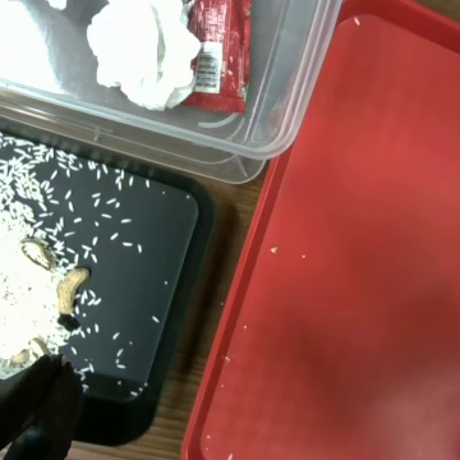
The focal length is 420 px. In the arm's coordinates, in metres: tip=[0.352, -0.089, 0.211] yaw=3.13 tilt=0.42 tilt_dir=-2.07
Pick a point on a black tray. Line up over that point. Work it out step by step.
Black tray: at (142, 283)
Spot straight below the gripper: (215, 250)
Error right in the image ≈ -0.053 m
Error up in the image ≈ -0.023 m
Image right, in the arm's axes = (cos(yaw), sin(yaw)) = (cos(3.13), sin(3.13)) = (-1.000, 0.012)
Image up, in the arm's axes = (-sin(yaw), cos(yaw)) = (-0.012, -1.000)
Move = error right * image right + error up * image up = -0.053 * (-1.000, 0.012) + (-0.023) * (-0.012, -1.000) = (0.053, 0.022) m
Goal = tip + move = (0.352, -0.089) + (0.053, 0.022) = (0.405, -0.067) m
Distance to move = sqrt(0.053^2 + 0.022^2) = 0.057 m
Lined up before moving (within 0.02 m)? 0.057 >= 0.02, so no
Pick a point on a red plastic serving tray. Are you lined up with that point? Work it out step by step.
Red plastic serving tray: at (440, 185)
Spot straight below the gripper: (215, 250)
Error right in the image ≈ 0.184 m
Error up in the image ≈ 0.051 m
Image right, in the arm's axes = (cos(yaw), sin(yaw)) = (cos(3.13), sin(3.13)) = (-1.000, 0.012)
Image up, in the arm's axes = (-sin(yaw), cos(yaw)) = (-0.012, -1.000)
Move = error right * image right + error up * image up = 0.184 * (-1.000, 0.012) + 0.051 * (-0.012, -1.000) = (-0.185, -0.049) m
Goal = tip + move = (0.352, -0.089) + (-0.185, -0.049) = (0.167, -0.138) m
Distance to move = sqrt((-0.185)^2 + (-0.049)^2) = 0.191 m
Lined up (within 0.02 m)? 0.191 >= 0.02, so no
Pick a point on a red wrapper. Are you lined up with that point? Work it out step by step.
Red wrapper: at (219, 23)
Spot straight below the gripper: (215, 250)
Error right in the image ≈ 0.001 m
Error up in the image ≈ 0.156 m
Image right, in the arm's axes = (cos(yaw), sin(yaw)) = (cos(3.13), sin(3.13)) = (-1.000, 0.012)
Image up, in the arm's axes = (-sin(yaw), cos(yaw)) = (-0.012, -1.000)
Move = error right * image right + error up * image up = 0.001 * (-1.000, 0.012) + 0.156 * (-0.012, -1.000) = (-0.003, -0.156) m
Goal = tip + move = (0.352, -0.089) + (-0.003, -0.156) = (0.349, -0.245) m
Distance to move = sqrt((-0.003)^2 + (-0.156)^2) = 0.156 m
Lined up (within 0.02 m)? 0.156 >= 0.02, so no
